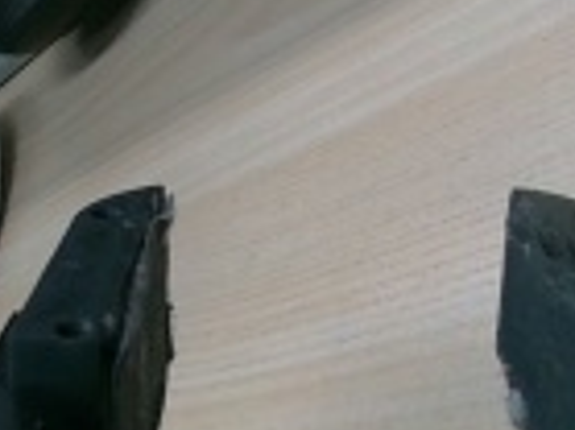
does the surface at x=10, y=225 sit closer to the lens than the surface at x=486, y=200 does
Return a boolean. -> false
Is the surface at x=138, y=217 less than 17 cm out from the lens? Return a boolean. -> true
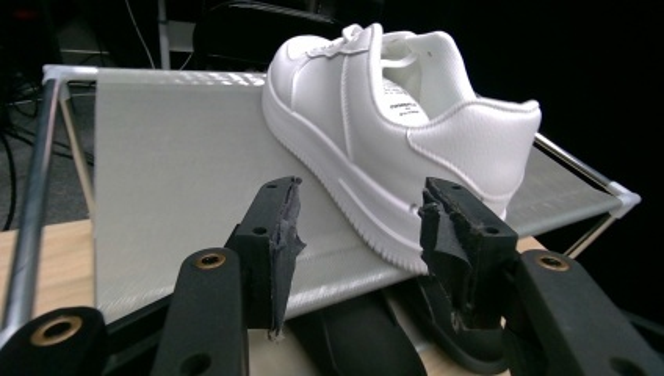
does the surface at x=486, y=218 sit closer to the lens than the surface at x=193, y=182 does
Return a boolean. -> true
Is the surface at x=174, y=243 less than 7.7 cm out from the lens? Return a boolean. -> false
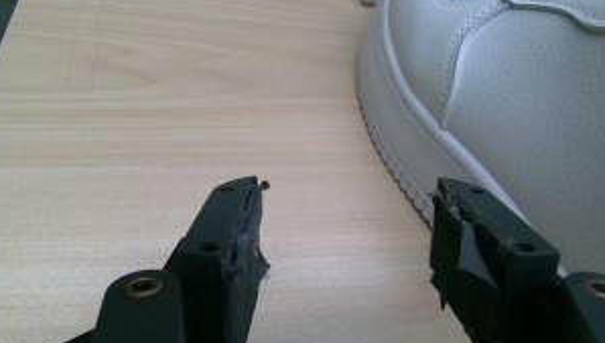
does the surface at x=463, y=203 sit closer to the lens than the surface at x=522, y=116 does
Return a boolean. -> true
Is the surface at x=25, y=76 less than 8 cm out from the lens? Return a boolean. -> false
